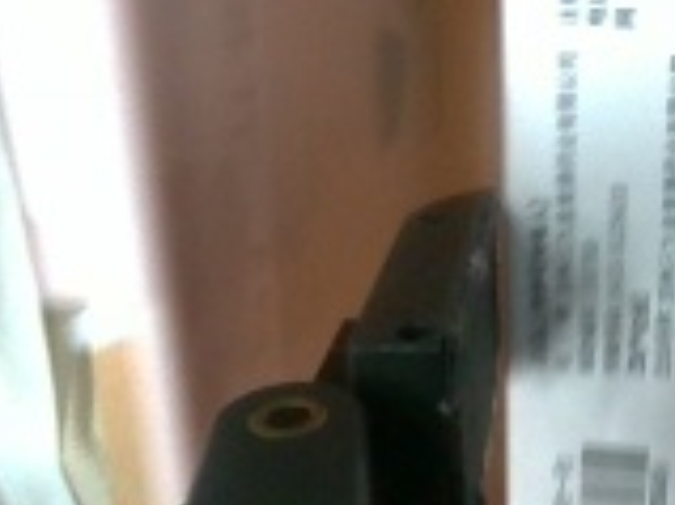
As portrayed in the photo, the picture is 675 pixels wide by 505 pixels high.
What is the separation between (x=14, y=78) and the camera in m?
0.27

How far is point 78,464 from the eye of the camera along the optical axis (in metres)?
0.32

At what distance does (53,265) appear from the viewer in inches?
11.55

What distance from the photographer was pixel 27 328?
0.964 ft

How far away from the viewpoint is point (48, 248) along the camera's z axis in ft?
0.96

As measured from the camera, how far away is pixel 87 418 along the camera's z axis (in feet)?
1.02

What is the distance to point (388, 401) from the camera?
0.248 feet

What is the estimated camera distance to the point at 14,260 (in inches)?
11.30
